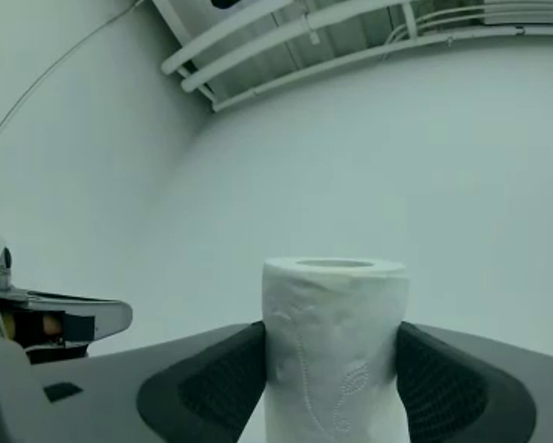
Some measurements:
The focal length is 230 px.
Question: Say the depth of the toilet paper roll seen at <335, 355>. (Unit: centimeters) Reply in plain English.
Answer: It's 7.8 centimetres away.

Question: Which is closest to the camera between the spot at <489, 52> and the spot at <463, 267>? Reply in plain English.
Answer: The spot at <463, 267> is the nearer one.

Question: Which is at a greater distance from the camera, the spot at <229, 303> or the spot at <157, 379>? Reply in plain English.
Answer: It's the spot at <229, 303>.

Question: What depth would a depth sensor at the camera report for the spot at <355, 210> in centimeters? Reply in plain English.
Answer: It's roughly 56.2 centimetres from the lens.

